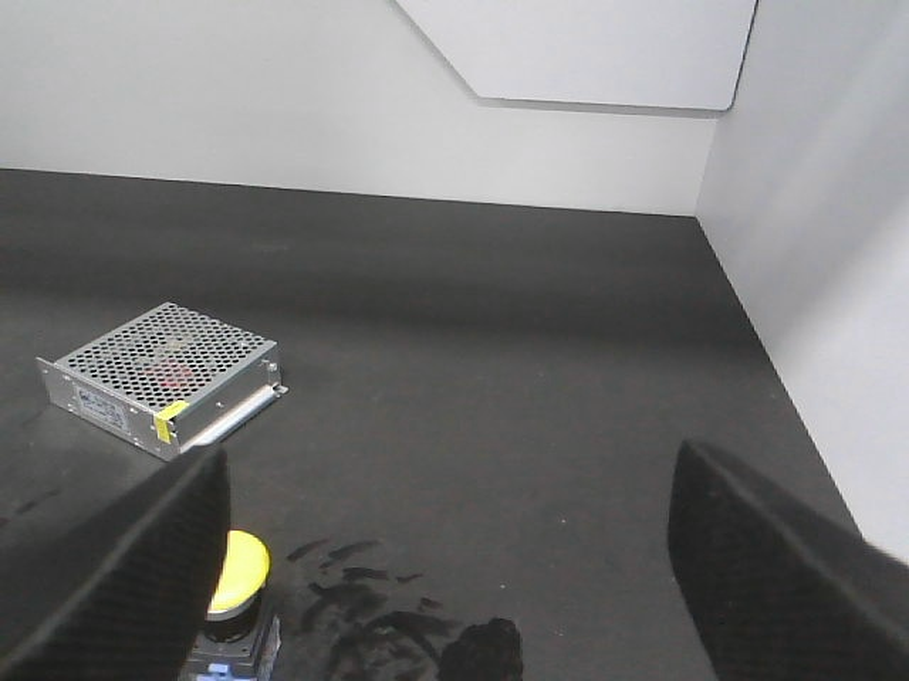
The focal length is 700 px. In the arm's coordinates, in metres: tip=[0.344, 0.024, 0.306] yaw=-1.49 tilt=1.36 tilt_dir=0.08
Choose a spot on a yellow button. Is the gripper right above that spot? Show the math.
Yellow button: at (247, 561)
Going straight down, the gripper lands: below the image
Offset right in the image: about -0.075 m
Offset up in the image: about 0.108 m
Image right, in the arm's axes = (cos(yaw), sin(yaw)) = (cos(-1.49), sin(-1.49)) = (0.081, -0.997)
Image up, in the arm's axes = (-sin(yaw), cos(yaw)) = (0.997, 0.081)
Move = offset right * image right + offset up * image up = -0.075 * (0.081, -0.997) + 0.108 * (0.997, 0.081) = (0.102, 0.084) m
Target = tip + move = (0.344, 0.024) + (0.102, 0.084) = (0.446, 0.108) m
Distance to move = sqrt(0.102^2 + 0.084^2) = 0.132 m
Lined up (within 0.02 m)? 0.132 >= 0.02, so no
